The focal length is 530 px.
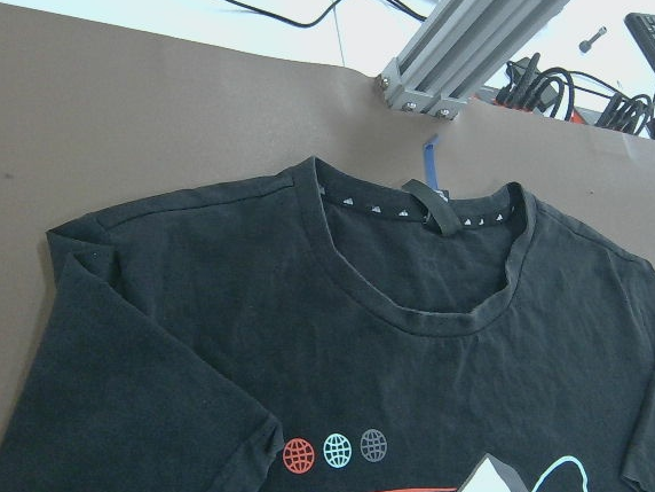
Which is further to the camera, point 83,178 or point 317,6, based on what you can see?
point 317,6

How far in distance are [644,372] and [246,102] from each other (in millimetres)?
370

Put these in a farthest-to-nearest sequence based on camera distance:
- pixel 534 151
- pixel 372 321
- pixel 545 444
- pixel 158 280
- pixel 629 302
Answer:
1. pixel 534 151
2. pixel 629 302
3. pixel 545 444
4. pixel 372 321
5. pixel 158 280

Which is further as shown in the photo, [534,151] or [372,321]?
[534,151]

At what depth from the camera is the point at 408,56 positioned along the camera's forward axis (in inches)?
15.55

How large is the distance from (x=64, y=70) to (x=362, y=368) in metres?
0.25

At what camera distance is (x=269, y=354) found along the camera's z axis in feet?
0.98

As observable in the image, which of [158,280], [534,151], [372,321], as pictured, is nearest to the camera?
[158,280]

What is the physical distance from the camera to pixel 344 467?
293 mm

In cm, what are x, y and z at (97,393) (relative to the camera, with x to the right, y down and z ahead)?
(-11.0, 7.1, 25.5)

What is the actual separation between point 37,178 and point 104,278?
6.8cm

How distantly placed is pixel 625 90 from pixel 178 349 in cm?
79.6

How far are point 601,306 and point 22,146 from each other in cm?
42.6

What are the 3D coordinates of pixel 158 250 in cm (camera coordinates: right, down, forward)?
(-9.4, 0.3, 29.6)

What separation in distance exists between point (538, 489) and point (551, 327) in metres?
0.12

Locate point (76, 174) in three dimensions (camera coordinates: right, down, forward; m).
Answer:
(-0.139, -0.039, 0.297)

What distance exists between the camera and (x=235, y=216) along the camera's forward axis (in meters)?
0.32

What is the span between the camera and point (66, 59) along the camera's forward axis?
32.2 cm

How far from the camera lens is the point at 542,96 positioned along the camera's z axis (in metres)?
0.65

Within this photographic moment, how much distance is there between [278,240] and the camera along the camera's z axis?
328mm

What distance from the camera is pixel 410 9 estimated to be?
65.6 centimetres

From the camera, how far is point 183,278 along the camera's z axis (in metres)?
0.30

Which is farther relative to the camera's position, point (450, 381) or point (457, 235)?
point (457, 235)
